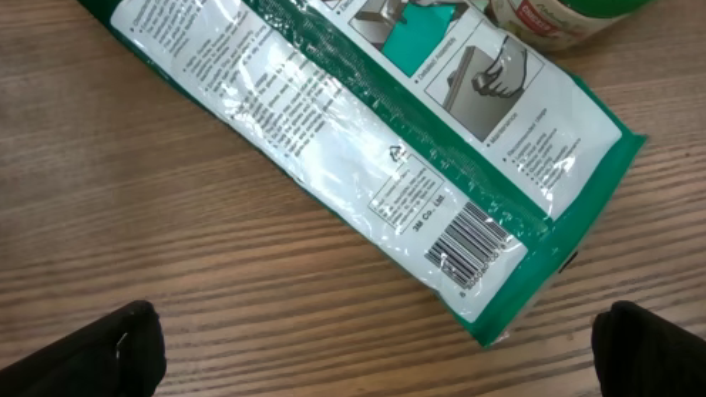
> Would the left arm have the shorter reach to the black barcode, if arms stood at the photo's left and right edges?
No.
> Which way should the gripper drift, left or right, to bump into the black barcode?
Right.
